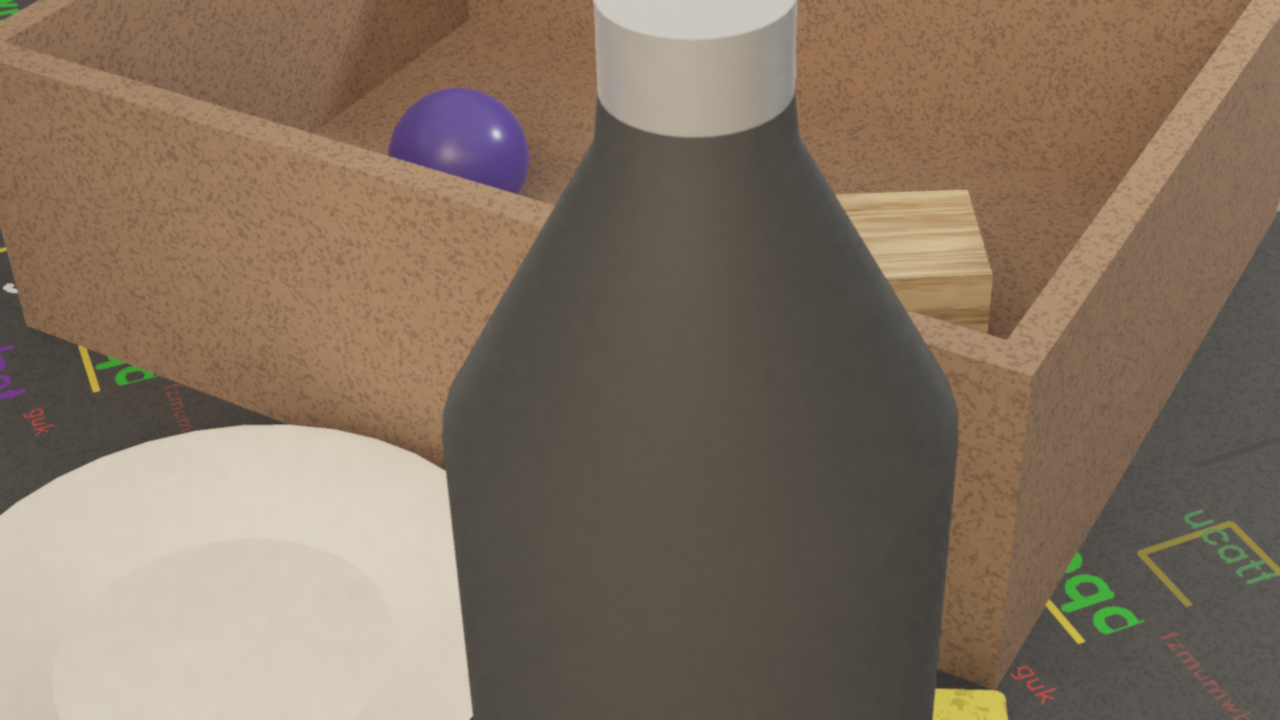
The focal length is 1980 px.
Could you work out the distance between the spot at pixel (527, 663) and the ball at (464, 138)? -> About 46.5 cm, straight-line.
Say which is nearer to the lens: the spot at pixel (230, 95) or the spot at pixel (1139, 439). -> Going with the spot at pixel (1139, 439).
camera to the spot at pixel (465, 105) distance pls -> Maybe 77.6 cm.
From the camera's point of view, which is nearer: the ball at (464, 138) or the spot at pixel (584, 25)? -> The ball at (464, 138), it seems.
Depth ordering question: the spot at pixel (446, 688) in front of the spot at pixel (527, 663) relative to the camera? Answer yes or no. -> no
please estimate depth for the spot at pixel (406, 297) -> Roughly 64.1 cm.
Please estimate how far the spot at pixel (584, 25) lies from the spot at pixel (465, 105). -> About 16.1 cm, straight-line.
